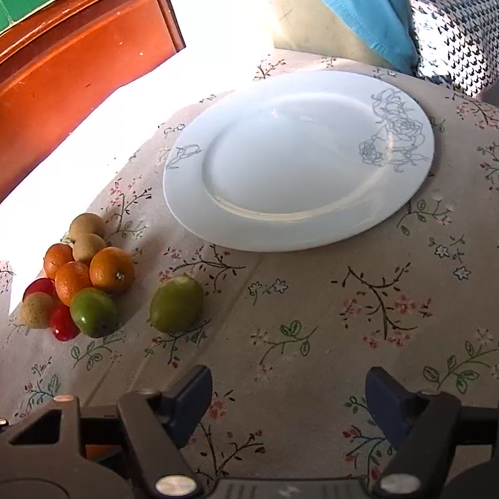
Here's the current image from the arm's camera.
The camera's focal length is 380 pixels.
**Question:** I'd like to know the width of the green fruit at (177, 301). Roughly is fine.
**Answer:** 1 inch

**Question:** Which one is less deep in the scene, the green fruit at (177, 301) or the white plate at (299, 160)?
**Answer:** the green fruit

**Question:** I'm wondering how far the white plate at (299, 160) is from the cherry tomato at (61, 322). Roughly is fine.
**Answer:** 8 inches

